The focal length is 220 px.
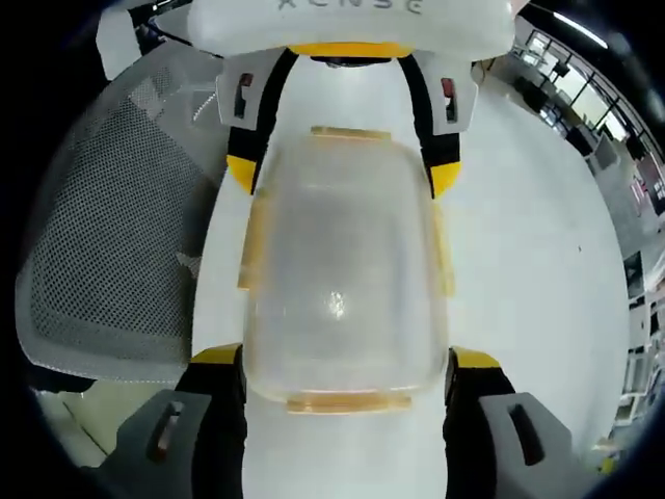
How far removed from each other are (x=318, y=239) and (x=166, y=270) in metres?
0.16

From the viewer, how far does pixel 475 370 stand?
7.2 cm

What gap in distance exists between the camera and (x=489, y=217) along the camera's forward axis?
222mm

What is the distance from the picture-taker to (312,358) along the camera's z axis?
0.14m

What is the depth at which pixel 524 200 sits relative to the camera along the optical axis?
0.24 metres

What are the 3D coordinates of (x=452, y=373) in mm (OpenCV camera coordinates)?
(49, 54, 78)

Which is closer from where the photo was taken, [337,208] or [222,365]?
[222,365]

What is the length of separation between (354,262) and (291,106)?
25.4 cm

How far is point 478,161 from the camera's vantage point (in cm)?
25.6

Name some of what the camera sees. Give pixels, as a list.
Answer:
- clear plastic container [338,292]
- grey mesh chair [104,239]

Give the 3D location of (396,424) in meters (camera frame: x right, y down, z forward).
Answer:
(0.048, 0.147, 0.143)

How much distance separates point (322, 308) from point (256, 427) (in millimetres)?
126

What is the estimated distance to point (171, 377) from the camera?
0.413ft

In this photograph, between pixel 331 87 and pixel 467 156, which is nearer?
pixel 467 156

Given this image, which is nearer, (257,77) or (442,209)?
(257,77)

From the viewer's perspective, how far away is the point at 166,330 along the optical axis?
14.9cm

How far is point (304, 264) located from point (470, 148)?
0.30 meters

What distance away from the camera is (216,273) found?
17.6 cm
